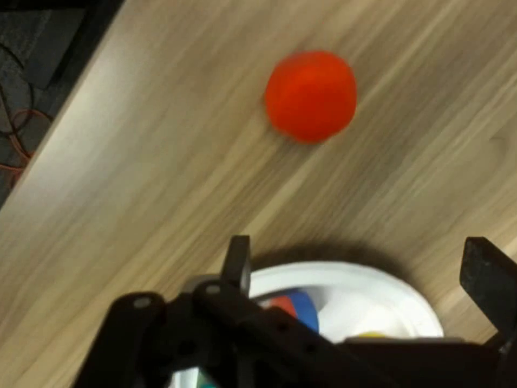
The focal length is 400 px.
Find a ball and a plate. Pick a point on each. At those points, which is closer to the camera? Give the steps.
Ball: pixel (311, 97), depth: about 17.7 cm
Plate: pixel (389, 301), depth: about 26.9 cm
Compare the depths: 17.7 < 26.9
Answer: ball
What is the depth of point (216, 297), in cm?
11.0
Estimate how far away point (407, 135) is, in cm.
23.9
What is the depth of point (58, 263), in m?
0.249
